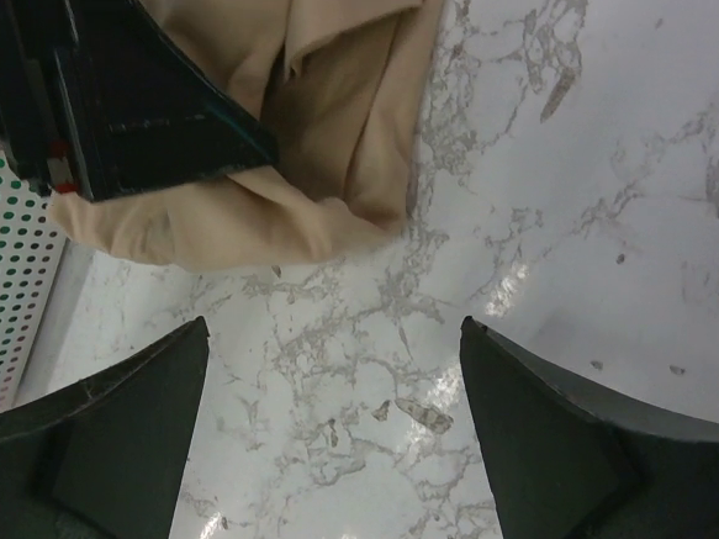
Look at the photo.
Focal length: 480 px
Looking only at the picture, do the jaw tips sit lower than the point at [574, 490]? No.
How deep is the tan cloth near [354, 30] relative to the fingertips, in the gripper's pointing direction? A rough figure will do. Something like 0.14 meters.
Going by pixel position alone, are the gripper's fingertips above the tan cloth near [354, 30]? No.
